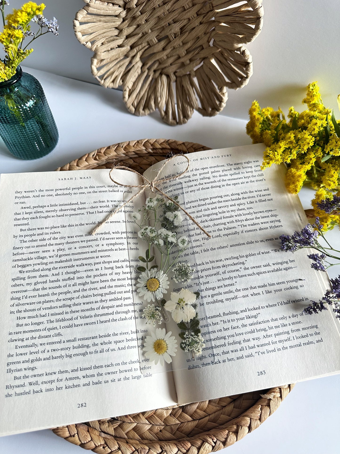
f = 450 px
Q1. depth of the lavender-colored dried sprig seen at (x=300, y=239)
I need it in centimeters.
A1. 40.7 centimeters.

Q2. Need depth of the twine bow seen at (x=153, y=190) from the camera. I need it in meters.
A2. 0.437 meters.

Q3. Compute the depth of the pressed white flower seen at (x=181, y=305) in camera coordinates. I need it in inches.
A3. 15.3 inches.

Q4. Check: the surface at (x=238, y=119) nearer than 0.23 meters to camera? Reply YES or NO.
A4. NO.

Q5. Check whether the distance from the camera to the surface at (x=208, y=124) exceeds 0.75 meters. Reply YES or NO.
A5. NO.

